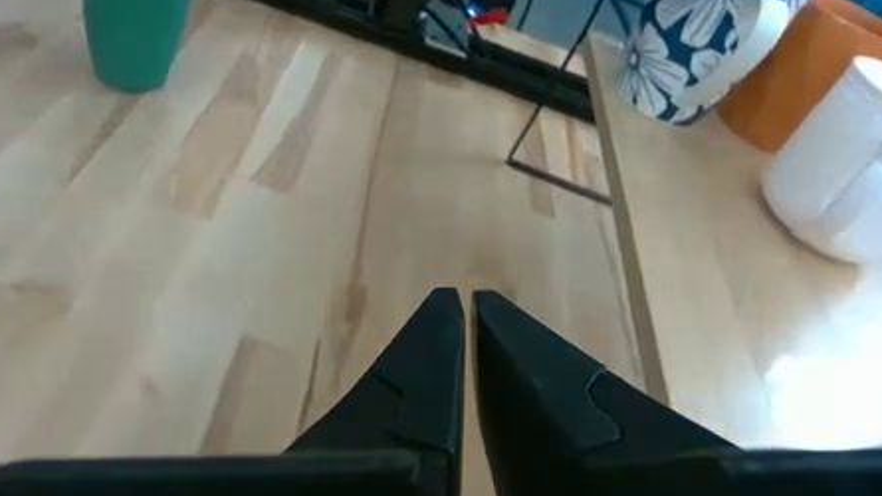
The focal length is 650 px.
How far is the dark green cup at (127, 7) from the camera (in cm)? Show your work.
Actual size: about 7.0 cm
Edge pixels: (84, 7), (189, 7)
Size in pixels = 189 - 84 = 105 px
Distance from the camera = focal length * actual size / size in pixels = 650 * 7.0 / 105 = 43.3 cm
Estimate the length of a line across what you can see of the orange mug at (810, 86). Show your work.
Actual size: about 12.2 cm
Edge pixels: (760, 148), (871, 13)
Size in pixels = sqrt((871 - 760)^2 + (148 - 13)^2) = 175 px
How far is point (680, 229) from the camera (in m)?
0.330
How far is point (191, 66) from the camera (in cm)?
54.2
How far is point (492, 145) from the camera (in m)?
0.621
